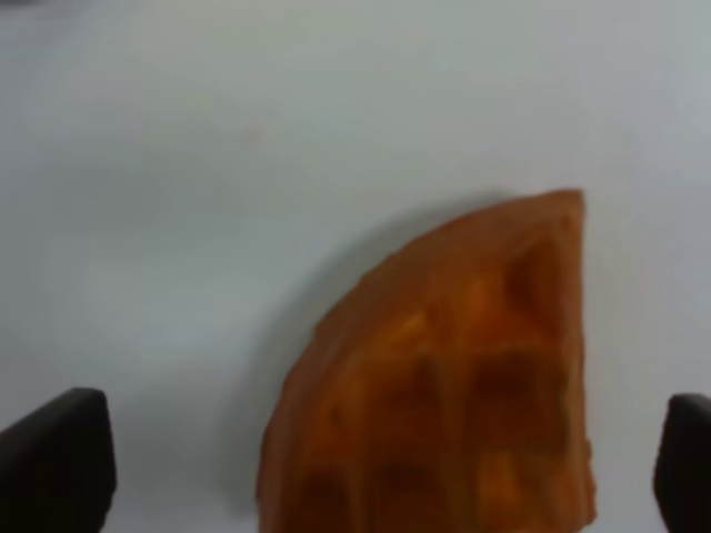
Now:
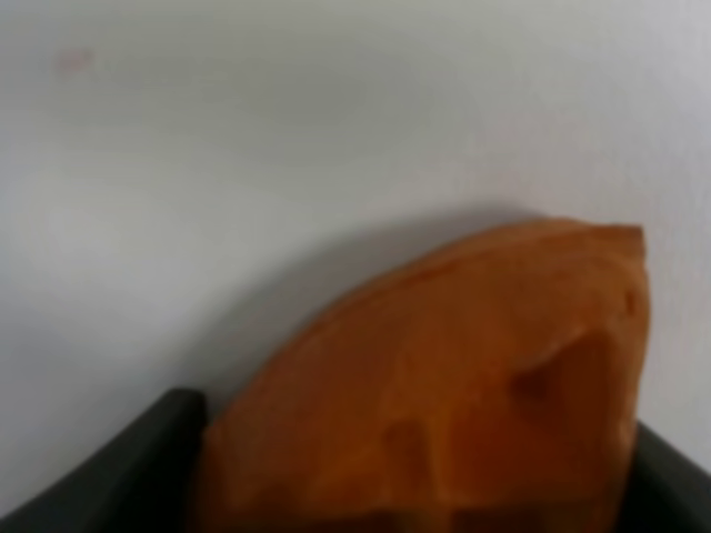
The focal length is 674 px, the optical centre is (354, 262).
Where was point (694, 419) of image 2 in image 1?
[639, 351]
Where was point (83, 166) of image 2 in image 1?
[244, 208]
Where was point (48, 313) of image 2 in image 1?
[222, 300]
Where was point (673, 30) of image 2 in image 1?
[589, 104]
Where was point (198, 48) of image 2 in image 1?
[309, 136]
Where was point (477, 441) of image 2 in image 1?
[484, 345]
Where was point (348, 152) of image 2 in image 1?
[398, 190]
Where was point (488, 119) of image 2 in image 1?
[482, 164]
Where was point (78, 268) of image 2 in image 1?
[240, 270]
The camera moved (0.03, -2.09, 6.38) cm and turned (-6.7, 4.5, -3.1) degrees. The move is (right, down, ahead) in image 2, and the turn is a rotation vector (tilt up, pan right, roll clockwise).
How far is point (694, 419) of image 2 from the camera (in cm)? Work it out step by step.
Same point in image 1: (639, 351)
Lens distortion: small
Corrected for the turn = (639, 351) rotated by (6.7, -4.5, 3.1) degrees = (573, 284)
Disparity in y = 284 - 419 = -135 px
Pixels from centre = 284 - 262 = 22 px
Depth = (focal length * move down - pixels from centre * move ahead) / disparity = (674 * (-2.09) - 22 * 6.38) / (-135) = (-1408.66 - 140.36) / (-135) = -1549.02 / (-135) = 11.5 cm
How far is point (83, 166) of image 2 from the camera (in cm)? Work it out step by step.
Same point in image 1: (244, 208)
Lens distortion: small
Corrected for the turn = (244, 208) rotated by (6.7, -4.5, 3.1) degrees = (192, 118)
Disparity in x = 192 - 83 = 109 px
Pixels from centre = 192 - 354 = -162 px
Depth = (focal length * move right - pixels from centre * move ahead) / disparity = (674 * 0.03 - (-162) * 6.38) / 109 = (20.22 - (-1033.56)) / 109 = 1053.78 / 109 = 9.7 cm
